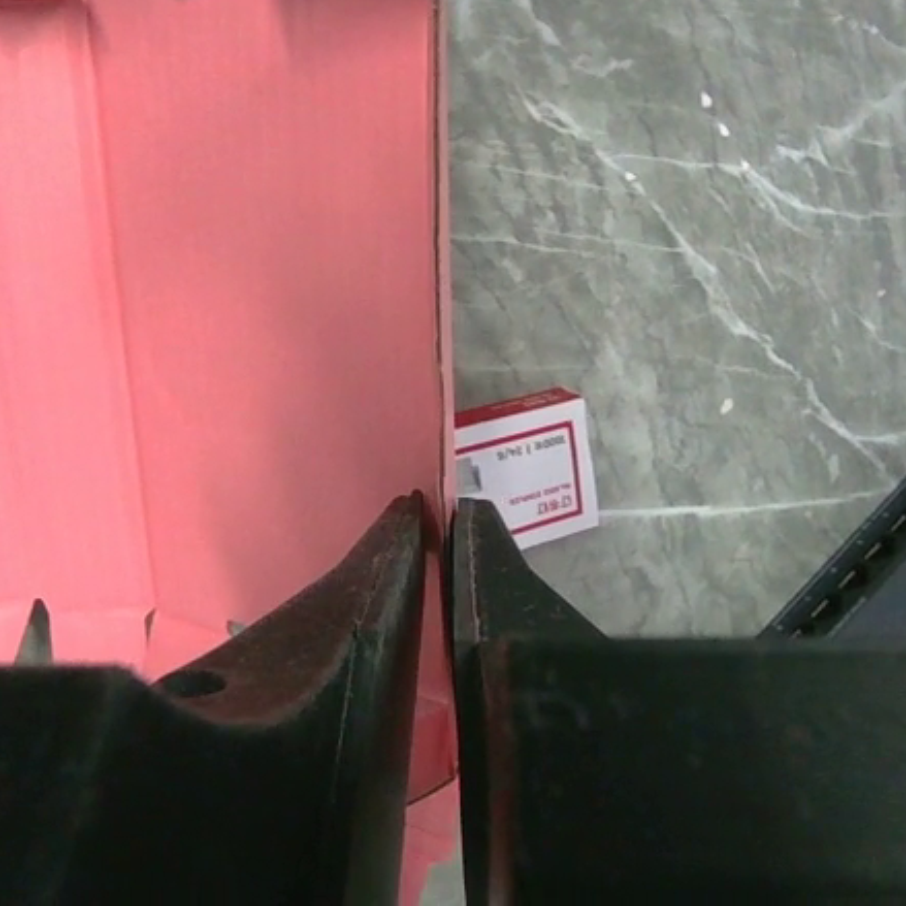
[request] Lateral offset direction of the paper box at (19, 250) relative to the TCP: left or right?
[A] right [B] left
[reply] [B]
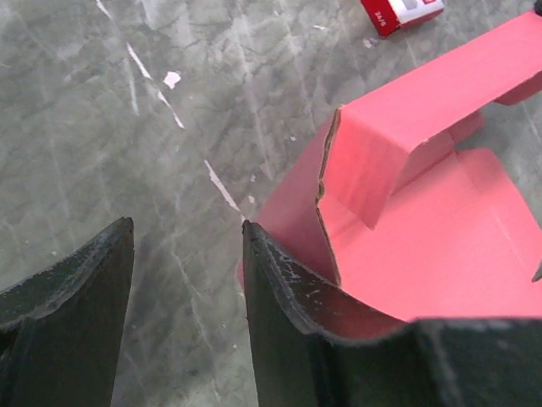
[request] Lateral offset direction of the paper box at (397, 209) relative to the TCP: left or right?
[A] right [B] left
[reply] [A]
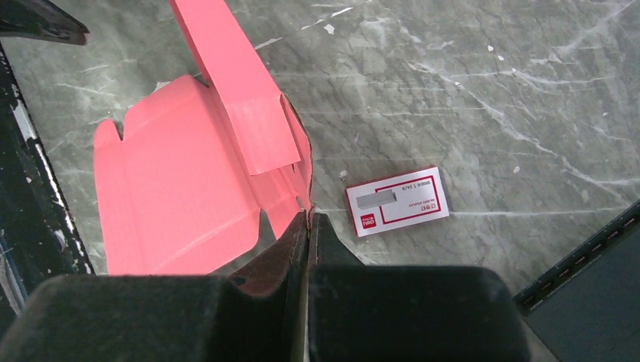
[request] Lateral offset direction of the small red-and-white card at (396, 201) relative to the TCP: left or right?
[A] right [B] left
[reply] [A]
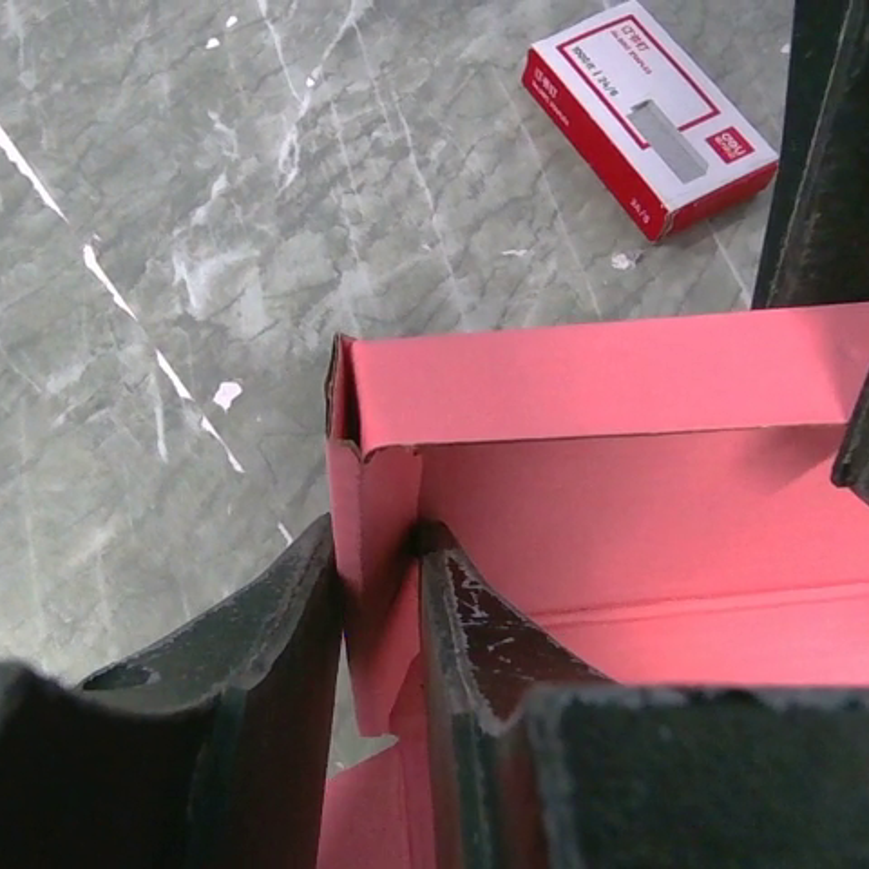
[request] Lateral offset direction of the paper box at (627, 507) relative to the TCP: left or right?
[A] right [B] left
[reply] [A]
